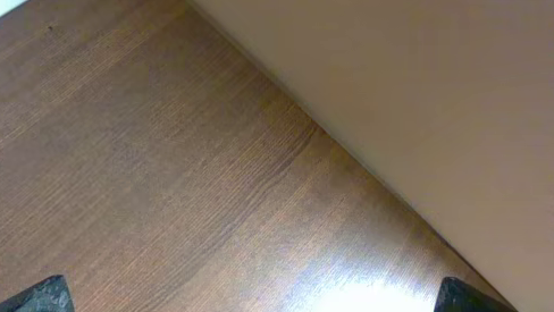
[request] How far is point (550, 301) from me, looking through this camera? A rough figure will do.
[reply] 48 cm or so.
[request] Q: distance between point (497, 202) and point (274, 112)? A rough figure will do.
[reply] My estimate is 29 cm.
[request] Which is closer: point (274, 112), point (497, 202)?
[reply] The closer one is point (497, 202).
